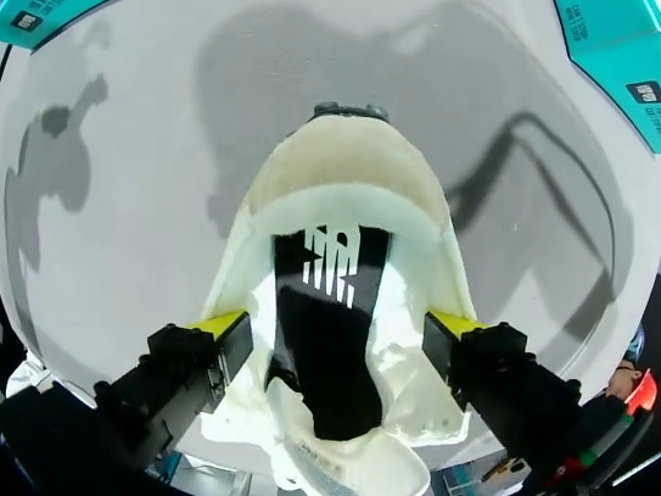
1. Where along the depth axis is the surface at (230, 338), counting from the camera? I need it in metres.
Approx. 0.085 m.
2. how far past the surface at (367, 35) is the surface at (481, 211), depth-wise
I need it in metres.
Approx. 0.037 m.
3. Depth to the surface at (549, 150), please. I need it in metres.
Approx. 0.154 m.
4. how far is it the surface at (122, 299) to the surface at (509, 54)
I need it in metres.
Approx. 0.411 m.
5. Tell me the distance from the camera to the surface at (509, 54). I need it in metres.
Approx. 0.130 m.
6. closer one? the surface at (122, 299) / the surface at (190, 50)
The surface at (190, 50).
7. I'm wondering how far the surface at (367, 35) is from the surface at (549, 150). I need it in metres.
Approx. 0.183 m.
8. Determine the distance from the surface at (230, 338) to the surface at (481, 211). I need it in metres.
Approx. 0.180 m.
